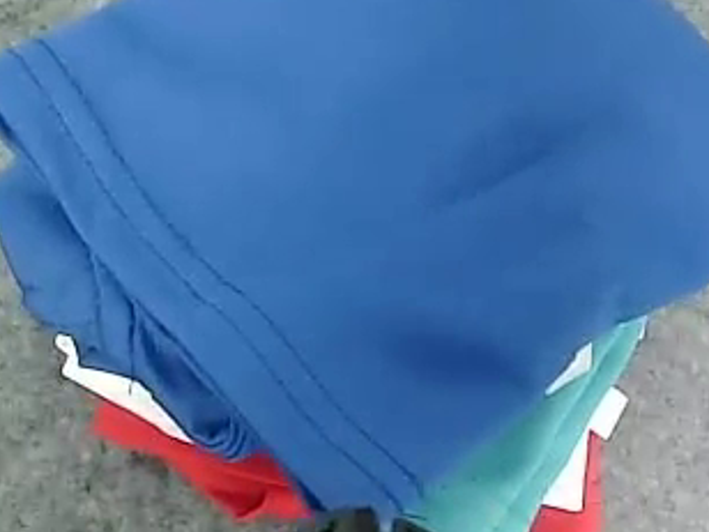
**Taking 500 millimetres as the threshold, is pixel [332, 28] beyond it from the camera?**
No.

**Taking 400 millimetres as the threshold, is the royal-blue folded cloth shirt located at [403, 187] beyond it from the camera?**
No.

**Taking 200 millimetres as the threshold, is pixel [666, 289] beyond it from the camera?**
Yes.

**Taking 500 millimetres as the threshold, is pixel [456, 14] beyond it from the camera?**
No.

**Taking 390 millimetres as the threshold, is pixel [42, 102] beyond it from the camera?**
No.

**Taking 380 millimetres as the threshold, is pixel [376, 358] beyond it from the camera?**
No.

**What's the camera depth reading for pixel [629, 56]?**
~266 millimetres.

